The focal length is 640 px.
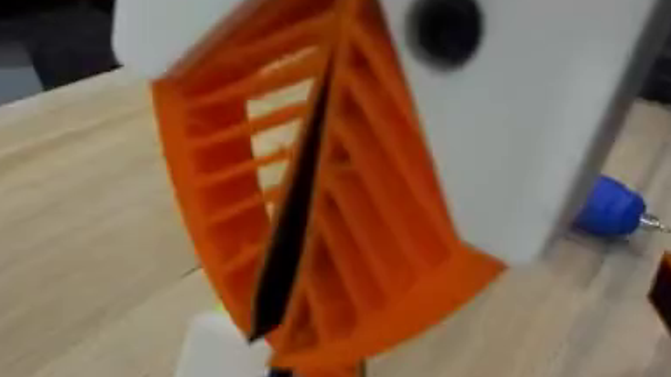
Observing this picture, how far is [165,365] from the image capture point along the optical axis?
0.369 metres

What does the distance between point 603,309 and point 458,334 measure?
0.112 metres

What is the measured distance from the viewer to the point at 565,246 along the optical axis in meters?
0.495

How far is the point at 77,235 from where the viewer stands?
18.39 inches

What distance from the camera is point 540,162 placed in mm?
97

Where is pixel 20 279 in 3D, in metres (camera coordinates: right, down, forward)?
(-0.208, 0.060, 0.425)

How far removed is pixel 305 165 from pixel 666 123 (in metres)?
0.692

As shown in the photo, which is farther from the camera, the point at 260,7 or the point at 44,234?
the point at 44,234

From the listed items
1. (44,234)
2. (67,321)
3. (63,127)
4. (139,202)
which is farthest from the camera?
(63,127)

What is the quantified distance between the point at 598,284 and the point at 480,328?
0.110 metres

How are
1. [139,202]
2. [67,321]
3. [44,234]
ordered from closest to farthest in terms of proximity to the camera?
1. [67,321]
2. [44,234]
3. [139,202]

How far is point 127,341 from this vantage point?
15.08 inches

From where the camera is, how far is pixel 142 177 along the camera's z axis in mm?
540

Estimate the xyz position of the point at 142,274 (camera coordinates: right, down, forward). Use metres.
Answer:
(-0.131, 0.059, 0.436)

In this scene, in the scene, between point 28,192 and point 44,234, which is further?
point 28,192

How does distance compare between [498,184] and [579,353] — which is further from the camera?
[579,353]

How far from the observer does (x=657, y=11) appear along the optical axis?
87mm

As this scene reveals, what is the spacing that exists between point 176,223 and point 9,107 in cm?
26.0

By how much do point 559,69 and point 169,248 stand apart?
40.3 centimetres

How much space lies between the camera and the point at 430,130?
0.351 ft

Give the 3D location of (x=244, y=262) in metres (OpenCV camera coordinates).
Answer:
(-0.021, 0.017, 0.149)

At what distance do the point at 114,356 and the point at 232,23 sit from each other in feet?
0.980

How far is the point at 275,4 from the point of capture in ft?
0.408
